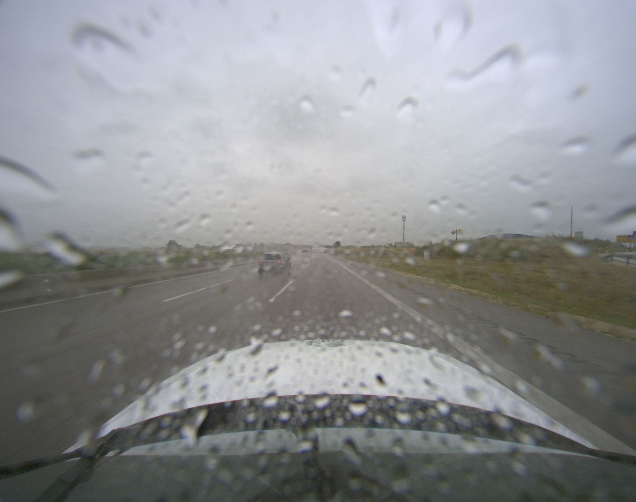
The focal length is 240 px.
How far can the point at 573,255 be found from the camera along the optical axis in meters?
22.9

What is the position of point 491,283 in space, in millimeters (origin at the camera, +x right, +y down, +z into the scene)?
(8703, 1733, 12229)

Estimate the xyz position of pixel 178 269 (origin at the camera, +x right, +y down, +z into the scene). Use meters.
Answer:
(-10.05, 1.36, 16.58)

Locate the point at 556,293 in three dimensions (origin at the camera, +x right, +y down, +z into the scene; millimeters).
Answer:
(8975, 1663, 9109)

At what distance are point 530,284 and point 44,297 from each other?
1949 cm

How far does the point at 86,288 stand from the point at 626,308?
755 inches

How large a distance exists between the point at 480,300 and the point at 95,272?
15.2m

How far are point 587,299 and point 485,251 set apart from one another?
29.9 m

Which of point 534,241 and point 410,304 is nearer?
point 410,304

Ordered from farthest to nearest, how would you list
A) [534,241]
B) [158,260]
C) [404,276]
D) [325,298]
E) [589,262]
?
1. [534,241]
2. [589,262]
3. [158,260]
4. [404,276]
5. [325,298]

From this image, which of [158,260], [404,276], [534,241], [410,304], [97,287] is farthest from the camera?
[534,241]

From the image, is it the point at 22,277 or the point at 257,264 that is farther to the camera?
the point at 257,264

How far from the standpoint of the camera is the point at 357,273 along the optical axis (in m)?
15.9

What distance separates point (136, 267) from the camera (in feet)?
42.6

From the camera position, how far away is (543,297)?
358 inches

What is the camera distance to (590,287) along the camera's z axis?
8.93 m

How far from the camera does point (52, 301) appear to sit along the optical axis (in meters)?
7.66

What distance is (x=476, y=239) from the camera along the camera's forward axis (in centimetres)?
4324

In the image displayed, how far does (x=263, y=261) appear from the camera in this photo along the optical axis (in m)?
13.6

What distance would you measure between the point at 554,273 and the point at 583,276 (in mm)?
1493

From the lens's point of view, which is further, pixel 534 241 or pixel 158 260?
pixel 534 241

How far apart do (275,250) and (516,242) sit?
3192cm

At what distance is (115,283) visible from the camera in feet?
37.5
